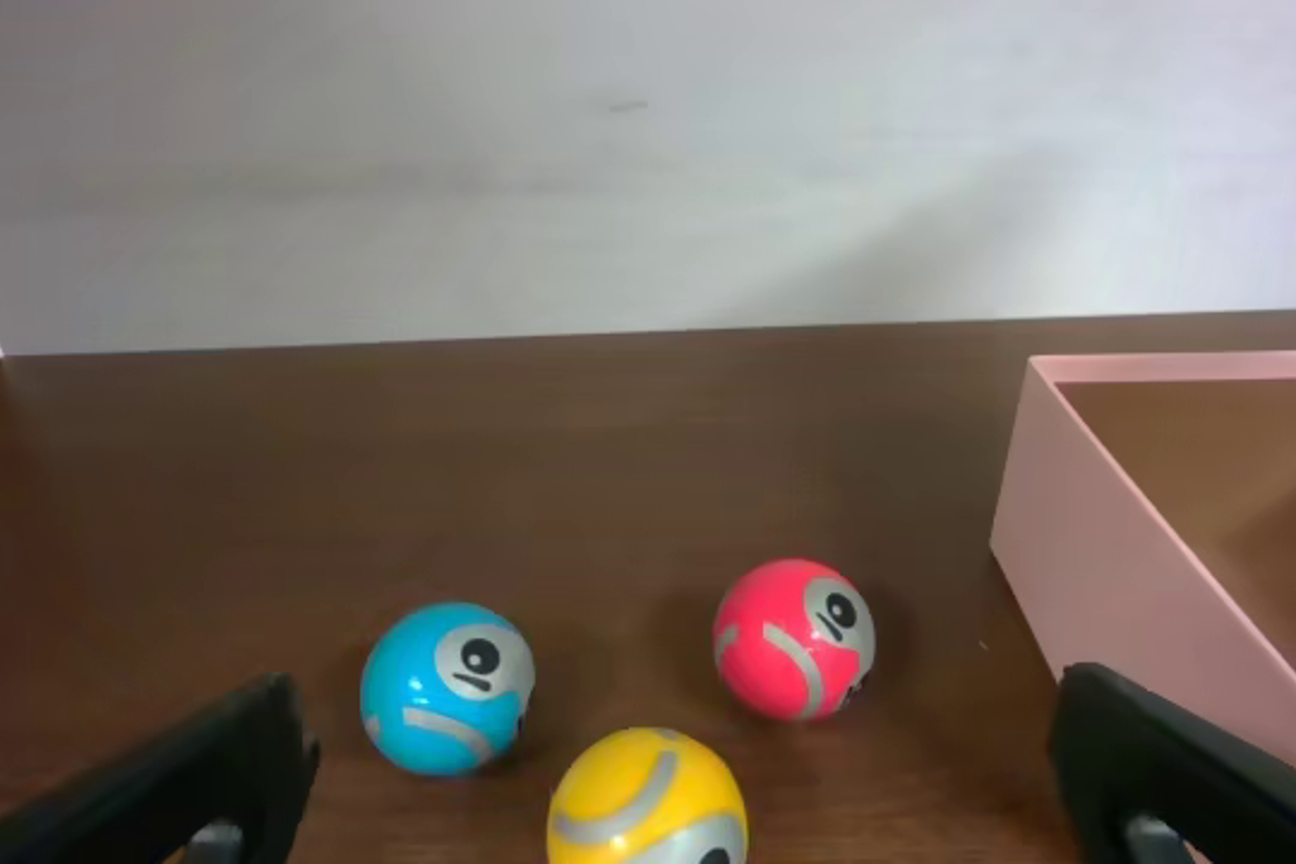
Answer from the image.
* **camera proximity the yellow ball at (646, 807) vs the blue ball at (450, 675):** the yellow ball
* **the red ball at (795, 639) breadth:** 5.6 cm
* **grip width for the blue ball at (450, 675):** 5.3 cm
